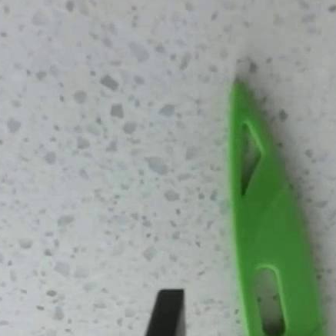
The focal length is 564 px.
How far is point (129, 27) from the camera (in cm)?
16.0
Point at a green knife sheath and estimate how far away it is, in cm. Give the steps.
Position in the image: (280, 230)
Endpoints: (232, 233), (305, 224)
Apparent size = √((305 - 232)² + (233 - 224)²) = 74 px
Actual size ≈ 2.4 cm
Distance from the camera = focal length · actual size / apparent size = 564 · 2.4 / 74 = 18.3 cm
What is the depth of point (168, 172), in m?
0.176
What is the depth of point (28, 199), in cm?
17.5
